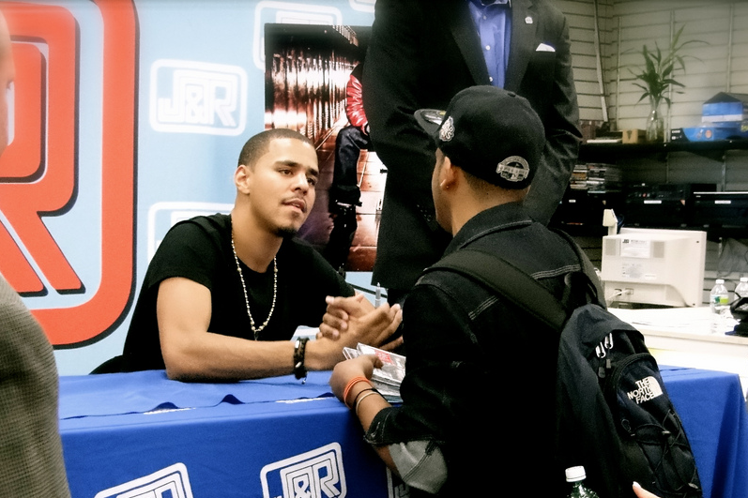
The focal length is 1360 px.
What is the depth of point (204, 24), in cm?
374.3
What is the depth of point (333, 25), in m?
4.01
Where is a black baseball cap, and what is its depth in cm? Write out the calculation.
Location: (489, 134)
Edge pixels: (417, 111), (539, 158)
Size in the image = √((539 - 417)² + (158 - 111)²) = 131 px
True size ≈ 19.5 cm
Distance = focal length · true size / size in the image = 1360 · 19.5 / 131 = 202.4 cm
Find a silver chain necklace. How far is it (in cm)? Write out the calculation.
Location: (247, 293)
Edge pixels: (231, 230), (264, 329)
Size in the image = √((264 - 231)² + (329 - 230)²) = 104 px
True size ≈ 21.0 cm
Distance = focal length · true size / size in the image = 1360 · 21.0 / 104 = 274.6 cm
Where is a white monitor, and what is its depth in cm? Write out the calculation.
Location: (654, 266)
Edge pixels: (601, 266), (703, 267)
Size in the image = √((703 - 601)² + (267 - 266)²) = 102 px
True size ≈ 34.4 cm
Distance = focal length · true size / size in the image = 1360 · 34.4 / 102 = 458.7 cm
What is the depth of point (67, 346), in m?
3.65
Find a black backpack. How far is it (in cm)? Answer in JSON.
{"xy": [604, 431], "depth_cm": 190.8}
